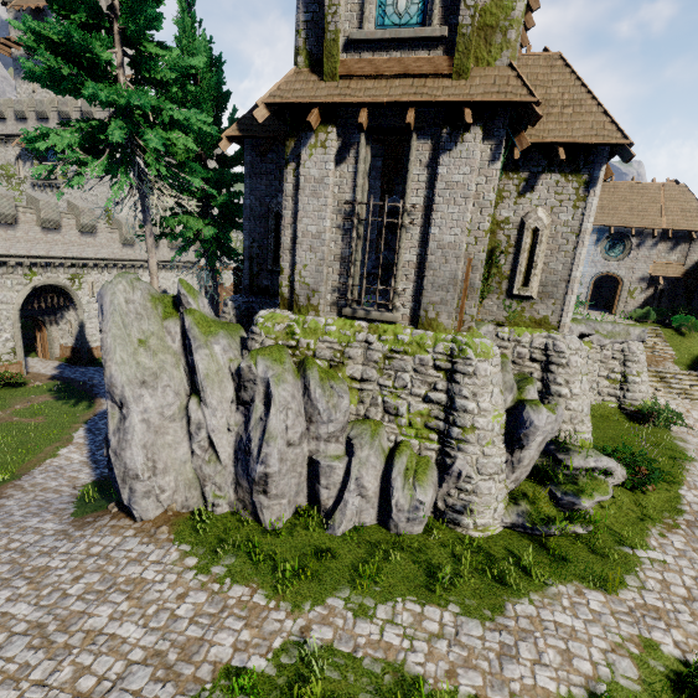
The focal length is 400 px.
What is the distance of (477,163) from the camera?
1040 centimetres

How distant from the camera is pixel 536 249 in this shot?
1295 cm

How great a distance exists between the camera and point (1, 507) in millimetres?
13534

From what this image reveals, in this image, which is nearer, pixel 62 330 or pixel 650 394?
pixel 650 394

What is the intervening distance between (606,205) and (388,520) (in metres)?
28.4

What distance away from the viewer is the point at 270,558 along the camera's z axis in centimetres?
916

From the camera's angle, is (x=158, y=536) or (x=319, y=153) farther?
(x=319, y=153)

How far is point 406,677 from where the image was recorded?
6.68m

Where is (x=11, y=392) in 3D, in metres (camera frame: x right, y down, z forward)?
(-21.54, 2.83, 25.57)

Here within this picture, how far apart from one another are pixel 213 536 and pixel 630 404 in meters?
18.8

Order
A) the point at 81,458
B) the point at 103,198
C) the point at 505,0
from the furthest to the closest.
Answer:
the point at 103,198 > the point at 81,458 > the point at 505,0

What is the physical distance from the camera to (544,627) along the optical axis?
304 inches

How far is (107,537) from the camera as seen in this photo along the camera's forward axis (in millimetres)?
10300

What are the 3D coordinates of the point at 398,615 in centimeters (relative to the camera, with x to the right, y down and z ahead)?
(102, 550, 791)

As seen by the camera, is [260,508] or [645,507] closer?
[260,508]

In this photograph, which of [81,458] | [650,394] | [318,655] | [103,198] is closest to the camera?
[318,655]

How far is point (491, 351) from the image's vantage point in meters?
10.7

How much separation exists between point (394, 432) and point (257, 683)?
21.4 feet

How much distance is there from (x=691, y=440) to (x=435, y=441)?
1330 cm

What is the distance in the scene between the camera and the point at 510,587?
28.7 feet

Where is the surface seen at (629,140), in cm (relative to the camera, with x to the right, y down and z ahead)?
(801, -592, 1150)

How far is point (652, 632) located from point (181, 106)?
2119 centimetres

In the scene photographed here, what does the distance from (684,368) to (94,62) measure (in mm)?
30150
